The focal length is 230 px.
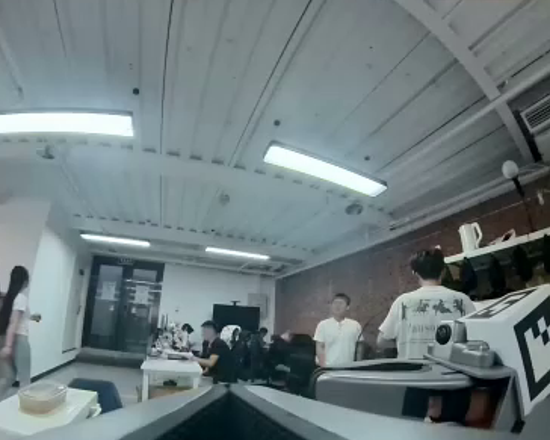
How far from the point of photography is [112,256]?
479.1 centimetres

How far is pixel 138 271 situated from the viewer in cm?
494.9

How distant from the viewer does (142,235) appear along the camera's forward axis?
3.781 meters

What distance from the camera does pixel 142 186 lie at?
2.807 m

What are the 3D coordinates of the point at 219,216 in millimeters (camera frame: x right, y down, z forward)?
(-904, -67, 3744)

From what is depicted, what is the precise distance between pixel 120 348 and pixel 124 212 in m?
3.468

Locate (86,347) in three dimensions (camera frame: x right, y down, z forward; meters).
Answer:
(-4.436, 2.881, 3.663)

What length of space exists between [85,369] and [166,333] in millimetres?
2228

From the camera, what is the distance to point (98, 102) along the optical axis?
1.578m

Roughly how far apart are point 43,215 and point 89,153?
5.736ft

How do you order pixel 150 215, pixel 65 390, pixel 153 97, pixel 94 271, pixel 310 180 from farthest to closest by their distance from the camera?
pixel 94 271 > pixel 150 215 > pixel 310 180 > pixel 153 97 > pixel 65 390

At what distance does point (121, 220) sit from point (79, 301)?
245.8cm

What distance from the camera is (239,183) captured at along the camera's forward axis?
2603 mm

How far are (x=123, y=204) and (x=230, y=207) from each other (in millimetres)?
1736

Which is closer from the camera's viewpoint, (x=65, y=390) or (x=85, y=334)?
(x=65, y=390)

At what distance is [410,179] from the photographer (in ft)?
9.121

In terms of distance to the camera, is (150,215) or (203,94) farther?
(150,215)

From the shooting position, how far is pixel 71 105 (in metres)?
1.512

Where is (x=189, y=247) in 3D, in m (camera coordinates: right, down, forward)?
(-1.859, 0.559, 4.740)

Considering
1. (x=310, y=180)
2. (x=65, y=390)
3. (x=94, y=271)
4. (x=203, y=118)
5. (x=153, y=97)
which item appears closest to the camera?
(x=65, y=390)

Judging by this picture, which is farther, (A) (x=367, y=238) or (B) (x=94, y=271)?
(B) (x=94, y=271)

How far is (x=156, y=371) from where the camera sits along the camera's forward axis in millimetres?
1608

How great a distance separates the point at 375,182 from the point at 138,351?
5.775 metres
